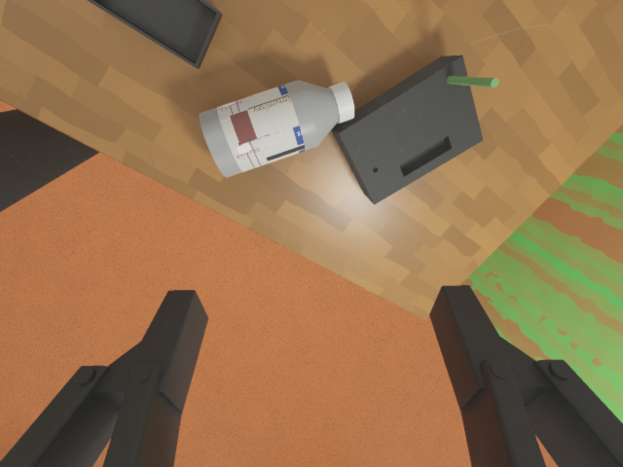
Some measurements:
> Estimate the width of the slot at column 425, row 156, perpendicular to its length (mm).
roughly 14 mm
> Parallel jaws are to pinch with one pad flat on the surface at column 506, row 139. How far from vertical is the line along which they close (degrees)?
roughly 0°
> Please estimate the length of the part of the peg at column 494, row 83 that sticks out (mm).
roughly 55 mm
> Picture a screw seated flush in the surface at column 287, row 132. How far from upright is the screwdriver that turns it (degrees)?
roughly 7°
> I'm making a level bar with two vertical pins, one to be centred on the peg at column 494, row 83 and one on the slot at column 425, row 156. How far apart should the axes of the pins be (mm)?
roughly 67 mm
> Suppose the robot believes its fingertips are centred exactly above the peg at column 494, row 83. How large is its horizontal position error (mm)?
roughly 165 mm
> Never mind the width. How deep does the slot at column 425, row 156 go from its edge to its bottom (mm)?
roughly 10 mm
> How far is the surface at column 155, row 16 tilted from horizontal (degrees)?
roughly 0°
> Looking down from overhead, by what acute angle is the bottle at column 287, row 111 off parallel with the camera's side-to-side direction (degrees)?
roughly 16°
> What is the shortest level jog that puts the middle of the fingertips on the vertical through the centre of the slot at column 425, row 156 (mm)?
roughly 144 mm
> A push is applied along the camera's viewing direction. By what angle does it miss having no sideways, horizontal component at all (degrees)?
roughly 30°
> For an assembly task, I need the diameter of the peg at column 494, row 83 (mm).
roughly 6 mm
